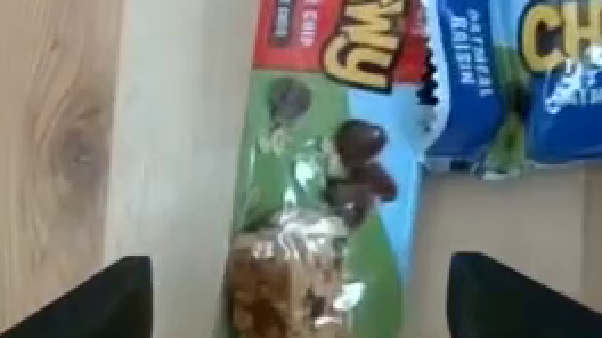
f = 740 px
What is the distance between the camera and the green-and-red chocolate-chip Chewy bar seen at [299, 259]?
Estimated at 4.8 in.

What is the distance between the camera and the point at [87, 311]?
Estimated at 3.3 in.

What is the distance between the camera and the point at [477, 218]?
Estimated at 5.3 in.

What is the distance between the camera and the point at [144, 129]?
Estimated at 5.7 in.

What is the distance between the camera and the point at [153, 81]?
Estimated at 5.8 in.

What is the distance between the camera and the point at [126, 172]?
Estimated at 5.7 in.

